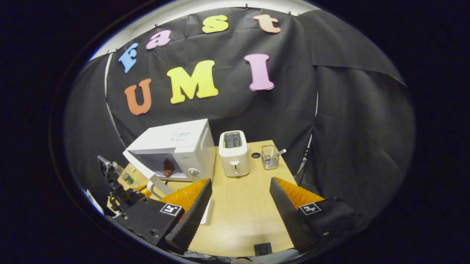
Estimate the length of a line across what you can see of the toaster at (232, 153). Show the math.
True span ≈ 12.7 cm
Edges: (219, 154), (248, 153)
Apparent span = √((248 − 219)² + (154 − 153)²) = 29 px
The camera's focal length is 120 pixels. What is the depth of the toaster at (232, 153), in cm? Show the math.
Depth = focal length × true span / apparent span = 120 × 12.7 / 29 = 52.6 cm
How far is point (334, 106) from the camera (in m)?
0.591
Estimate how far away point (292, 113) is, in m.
0.839
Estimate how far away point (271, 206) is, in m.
0.373
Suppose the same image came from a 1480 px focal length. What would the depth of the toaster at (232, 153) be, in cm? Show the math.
Depth = focal length × true span / apparent span = 1480 × 12.7 / 29 = 648.1 cm
